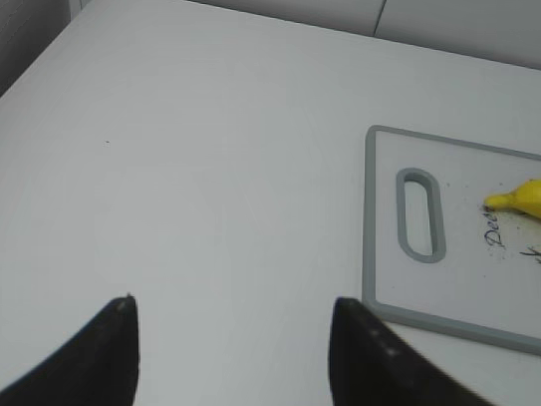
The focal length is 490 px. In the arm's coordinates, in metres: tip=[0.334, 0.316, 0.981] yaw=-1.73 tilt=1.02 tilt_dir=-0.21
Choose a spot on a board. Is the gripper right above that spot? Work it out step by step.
Board: pixel (468, 284)
Where the gripper would land: below the picture
Offset right in the picture ≈ 0.217 m
Offset up in the picture ≈ 0.150 m
Picture right, in the arm's axes = (cos(yaw), sin(yaw)) = (cos(-1.73), sin(-1.73)) = (-0.159, -0.987)
Picture up, in the arm's axes = (-sin(yaw), cos(yaw)) = (0.987, -0.159)
Move = offset right * picture right + offset up * picture up = 0.217 * (-0.159, -0.987) + 0.150 * (0.987, -0.159) = (0.114, -0.238) m
New position = tip + move = (0.334, 0.316) + (0.114, -0.238) = (0.448, 0.078) m
Distance to move = sqrt(0.114^2 + (-0.238)^2) = 0.264 m
Lined up (within 0.02 m)? 0.264 >= 0.02, so no
